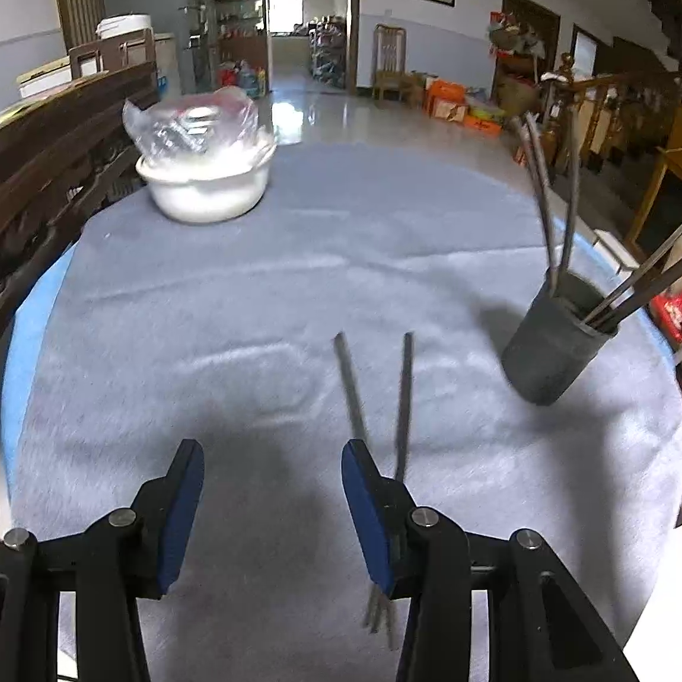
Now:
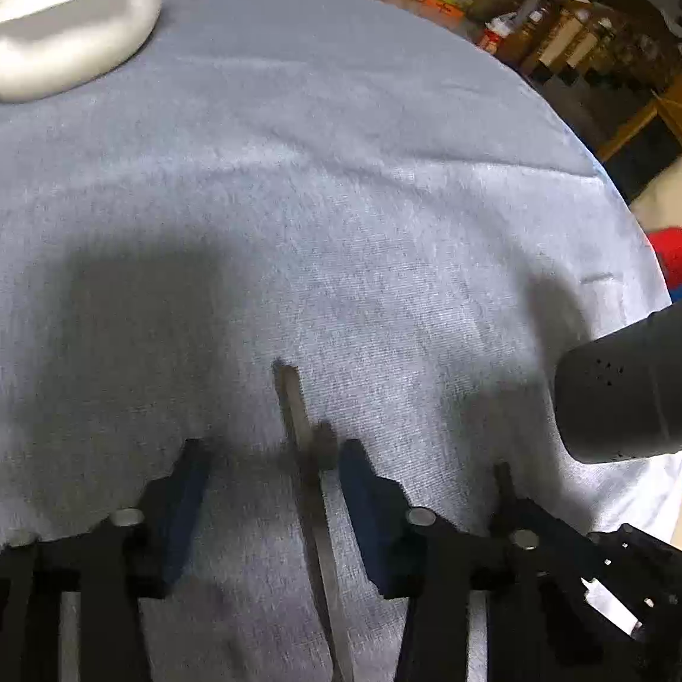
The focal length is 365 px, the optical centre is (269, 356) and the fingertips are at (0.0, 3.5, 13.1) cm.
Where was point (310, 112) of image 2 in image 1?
[351, 240]
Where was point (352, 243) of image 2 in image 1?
[370, 298]
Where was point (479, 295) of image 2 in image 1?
[442, 319]
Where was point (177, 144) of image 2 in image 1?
[278, 256]
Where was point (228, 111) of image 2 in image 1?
[306, 240]
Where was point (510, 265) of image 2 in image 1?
[466, 303]
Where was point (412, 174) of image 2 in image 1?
[405, 264]
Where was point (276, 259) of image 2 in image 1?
[328, 308]
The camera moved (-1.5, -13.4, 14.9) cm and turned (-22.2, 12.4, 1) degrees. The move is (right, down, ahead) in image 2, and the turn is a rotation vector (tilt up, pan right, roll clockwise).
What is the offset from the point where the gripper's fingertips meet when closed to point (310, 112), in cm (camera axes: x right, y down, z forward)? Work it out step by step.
In image 1: (351, 240)
Lens distortion: too large to triangulate
Estimated depth: about 18.8 cm
Right of the camera: about 2.5 cm
Down from the camera: about -15.0 cm
Offset = (right, down, depth) - fingertips = (2.5, -15.0, 18.8) - (0.0, 3.5, 13.1) = (2.5, -18.5, 5.7) cm
Between the fingers? no
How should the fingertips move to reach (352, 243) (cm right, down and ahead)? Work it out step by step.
In image 1: (370, 298)
Lens distortion: small
With the camera's turn undone = (370, 298) rotated by (22.2, -12.4, -1) degrees = (294, 139)
Parallax in y = 139 - 243 = -104 px
Pixels from centre = 139 - 356 = -217 px
Depth = (focal length * move down - pixels from centre * move ahead) / parallax = (365 * (-13.4) - (-217) * 14.9) / (-104) = (-4891 - (-3233.3)) / (-104) = -1657.7 / (-104) = 15.9 cm
Right of the camera: about 3.8 cm
Down from the camera: about -5.2 cm
Offset = (right, down, depth) - fingertips = (3.8, -5.2, 15.9) - (0.0, 3.5, 13.1) = (3.8, -8.7, 2.8) cm
Between the fingers? no
